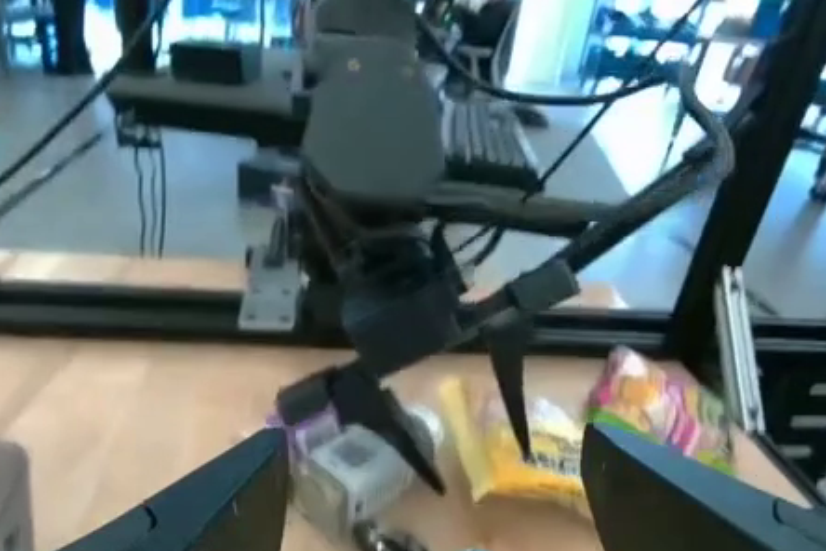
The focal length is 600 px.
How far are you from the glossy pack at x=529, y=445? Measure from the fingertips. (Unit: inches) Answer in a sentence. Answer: The straight-line distance between the gripper tips and the glossy pack at x=529, y=445 is 10.2in.
